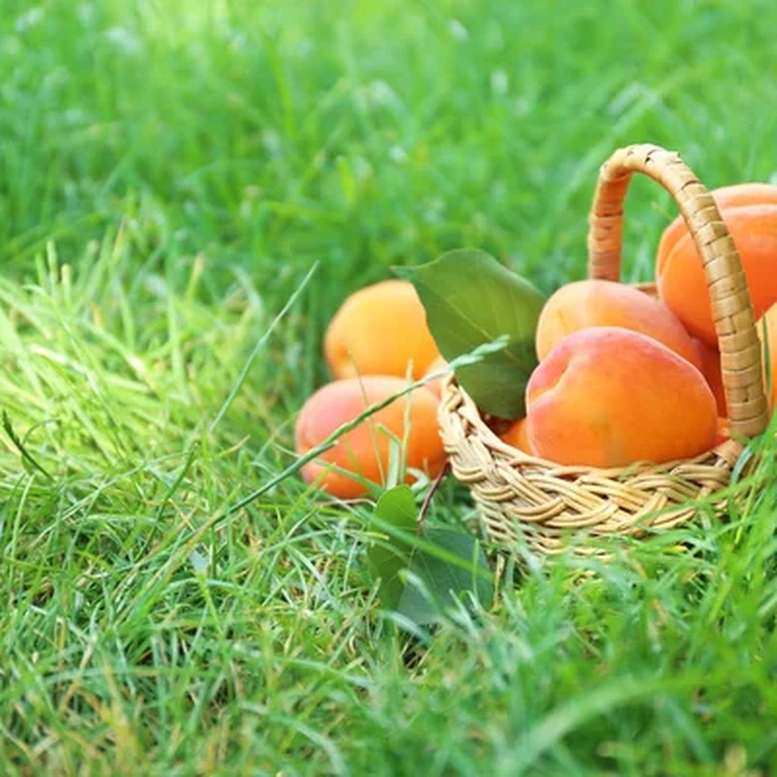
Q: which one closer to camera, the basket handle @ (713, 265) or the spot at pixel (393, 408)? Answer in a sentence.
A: Depth-wise, of the basket handle @ (713, 265) and the spot at pixel (393, 408), the nearer is the basket handle @ (713, 265).
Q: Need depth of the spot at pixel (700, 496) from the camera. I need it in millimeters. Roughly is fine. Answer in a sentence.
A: The z-distance from the camera to the spot at pixel (700, 496) is 531 mm.
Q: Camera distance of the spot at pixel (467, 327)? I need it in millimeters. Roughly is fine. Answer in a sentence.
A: In this image, the depth of the spot at pixel (467, 327) is roughly 593 mm.
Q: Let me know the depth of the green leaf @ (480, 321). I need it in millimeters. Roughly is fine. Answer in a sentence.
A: Seen from the camera, the green leaf @ (480, 321) lies at a depth of 595 mm.
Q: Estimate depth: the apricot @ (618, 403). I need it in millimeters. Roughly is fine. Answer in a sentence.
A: The distance between the lens and the apricot @ (618, 403) is 531 mm.
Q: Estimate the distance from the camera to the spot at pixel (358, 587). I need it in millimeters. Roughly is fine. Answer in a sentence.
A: Seen from the camera, the spot at pixel (358, 587) lies at a depth of 561 mm.
